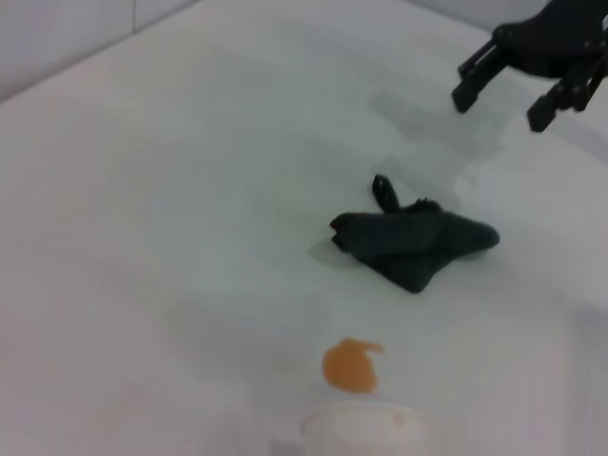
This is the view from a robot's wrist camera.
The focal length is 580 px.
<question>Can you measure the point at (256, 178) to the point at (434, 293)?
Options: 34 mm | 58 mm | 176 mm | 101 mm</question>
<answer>176 mm</answer>
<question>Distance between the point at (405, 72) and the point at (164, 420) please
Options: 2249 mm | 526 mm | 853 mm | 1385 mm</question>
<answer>526 mm</answer>
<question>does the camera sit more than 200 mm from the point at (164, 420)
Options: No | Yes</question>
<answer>Yes</answer>
